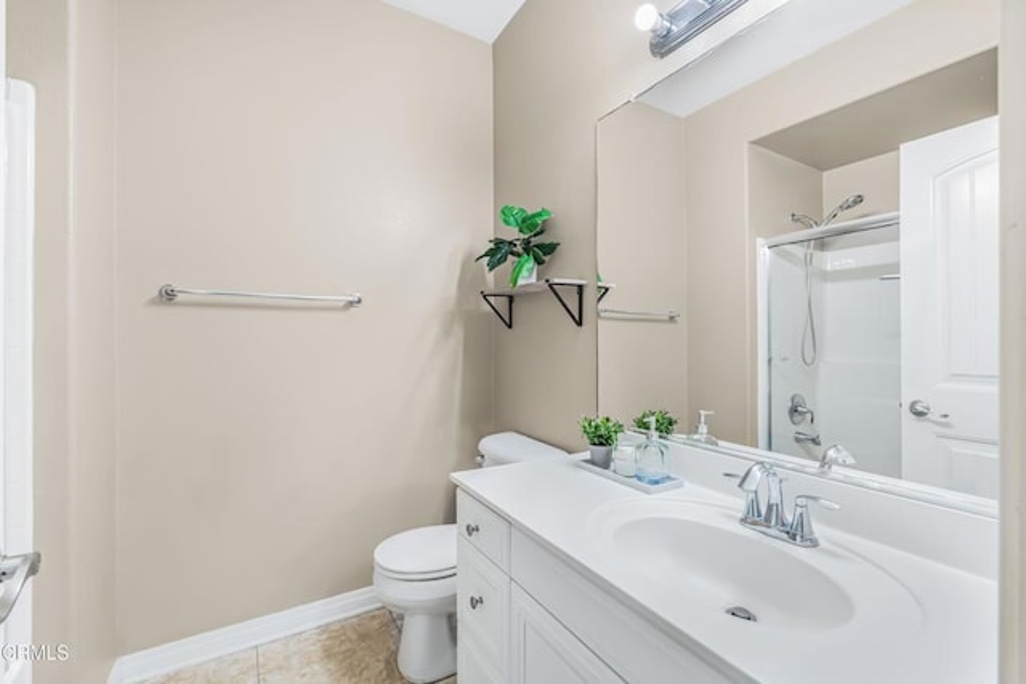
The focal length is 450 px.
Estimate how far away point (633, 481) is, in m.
1.195
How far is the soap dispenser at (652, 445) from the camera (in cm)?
126.8
